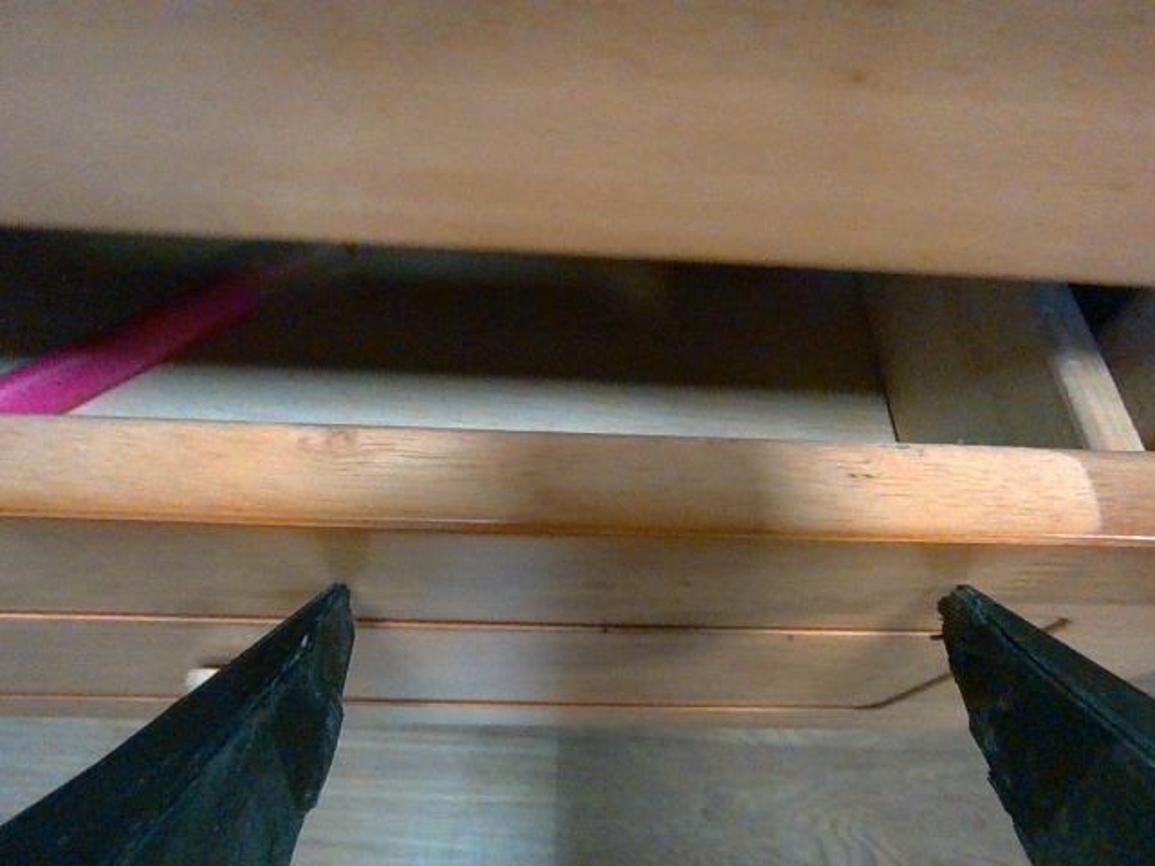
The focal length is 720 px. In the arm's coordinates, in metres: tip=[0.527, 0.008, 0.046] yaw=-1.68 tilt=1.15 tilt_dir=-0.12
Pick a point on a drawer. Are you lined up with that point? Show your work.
Drawer: pixel (607, 491)
Going straight down, the gripper lands at: (635, 602)
Offset right in the picture ≈ -0.006 m
Offset up in the picture ≈ 0.004 m
Picture right, in the arm's axes = (cos(yaw), sin(yaw)) = (cos(-1.68), sin(-1.68)) = (-0.109, -0.994)
Picture up, in the arm's axes = (-sin(yaw), cos(yaw)) = (0.994, -0.109)
Move = offset right · picture right + offset up · picture up = -0.006 · (-0.109, -0.994) + 0.004 · (0.994, -0.109) = (0.005, 0.006) m
Goal = tip + move = (0.527, 0.008) + (0.005, 0.006) = (0.532, 0.014) m
Distance to move = √(0.005² + 0.006²) = 0.008 m
Lined up (within 0.02 m)? 0.008 < 0.02, so yes
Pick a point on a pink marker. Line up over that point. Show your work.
Pink marker: pixel (62, 379)
Going straight down, the gripper lands at: (635, 602)
Offset right in the picture ≈ -0.149 m
Offset up in the picture ≈ 0.087 m
Picture right, in the arm's axes = (cos(yaw), sin(yaw)) = (cos(-1.68), sin(-1.68)) = (-0.109, -0.994)
Picture up, in the arm's axes = (-sin(yaw), cos(yaw)) = (0.994, -0.109)
Move = offset right · picture right + offset up · picture up = -0.149 · (-0.109, -0.994) + 0.087 · (0.994, -0.109) = (0.103, 0.139) m
Goal = tip + move = (0.527, 0.008) + (0.103, 0.139) = (0.630, 0.147) m
Distance to move = √(0.103² + 0.139²) = 0.173 m
Lined up to begin with (within 0.02 m)? 0.173 ≥ 0.02, so no
